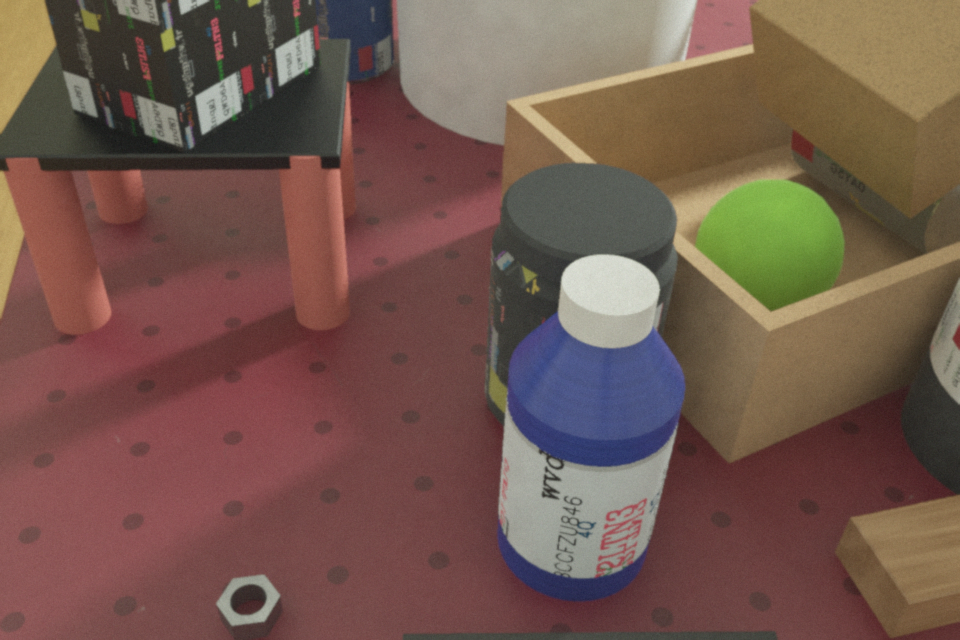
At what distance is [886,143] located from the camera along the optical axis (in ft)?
1.46

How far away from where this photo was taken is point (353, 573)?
36.3 cm

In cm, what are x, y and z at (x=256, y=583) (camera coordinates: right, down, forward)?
(-8.0, 9.5, 34.6)

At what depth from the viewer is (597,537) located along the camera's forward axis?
33.2cm

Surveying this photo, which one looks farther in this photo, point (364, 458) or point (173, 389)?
point (173, 389)

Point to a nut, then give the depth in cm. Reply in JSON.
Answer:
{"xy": [244, 594], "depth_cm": 34.9}

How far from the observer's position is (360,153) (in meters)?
0.59

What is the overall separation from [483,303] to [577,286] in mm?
194

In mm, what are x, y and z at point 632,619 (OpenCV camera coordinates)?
(56, 109, 351)

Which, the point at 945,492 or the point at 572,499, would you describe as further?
the point at 945,492

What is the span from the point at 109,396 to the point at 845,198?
406 mm

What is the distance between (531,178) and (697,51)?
0.40m

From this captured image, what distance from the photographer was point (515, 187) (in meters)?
0.38

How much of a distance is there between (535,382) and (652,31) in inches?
13.33

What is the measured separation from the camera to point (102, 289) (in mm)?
459

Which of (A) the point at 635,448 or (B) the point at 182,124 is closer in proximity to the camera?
(A) the point at 635,448

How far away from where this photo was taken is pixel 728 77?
551 mm

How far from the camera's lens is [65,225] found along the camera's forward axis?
1.389 feet
